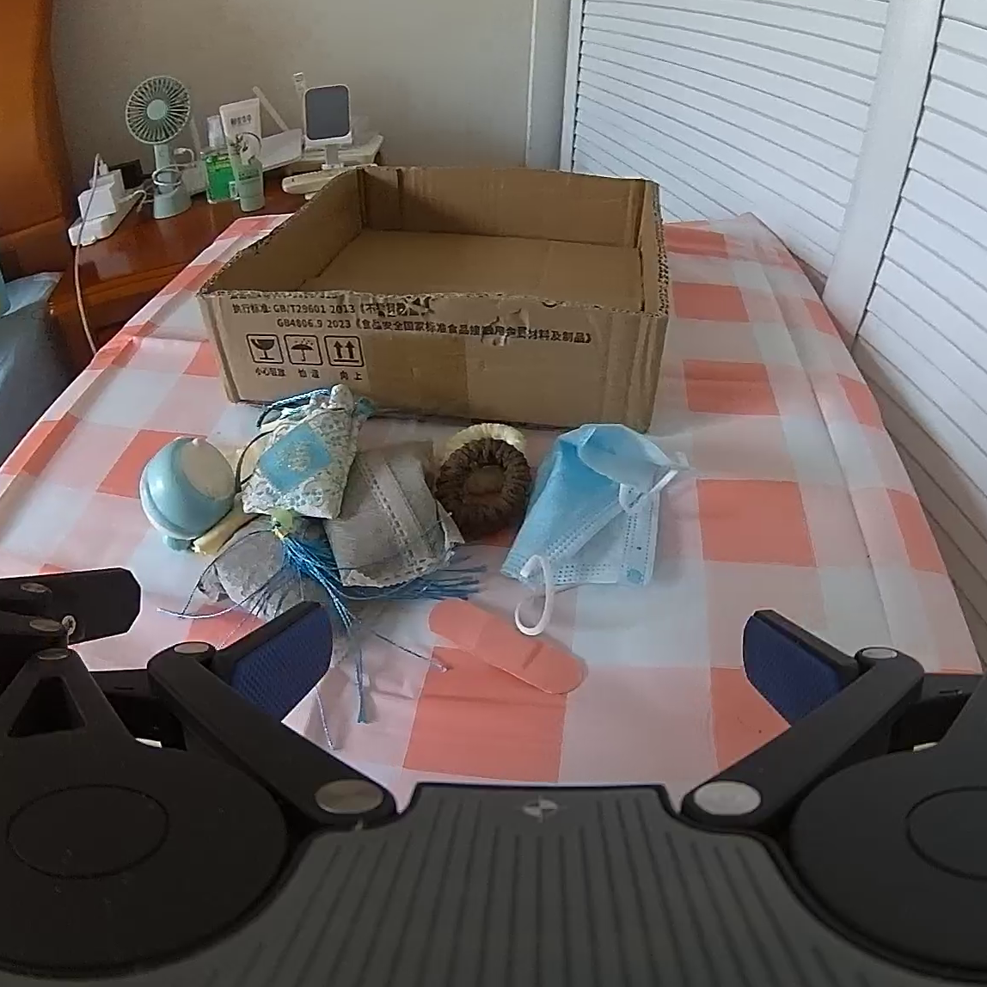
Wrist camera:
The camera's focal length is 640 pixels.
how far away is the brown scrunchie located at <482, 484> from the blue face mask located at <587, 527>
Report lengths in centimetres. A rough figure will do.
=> 5 centimetres
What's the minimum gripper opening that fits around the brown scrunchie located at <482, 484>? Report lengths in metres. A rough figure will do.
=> 0.04 metres
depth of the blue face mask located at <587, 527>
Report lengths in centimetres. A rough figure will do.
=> 28 centimetres
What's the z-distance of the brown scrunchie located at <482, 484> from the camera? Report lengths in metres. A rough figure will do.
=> 0.29 metres
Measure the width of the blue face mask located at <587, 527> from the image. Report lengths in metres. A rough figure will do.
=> 0.06 metres
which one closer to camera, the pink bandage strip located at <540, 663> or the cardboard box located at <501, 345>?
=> the pink bandage strip
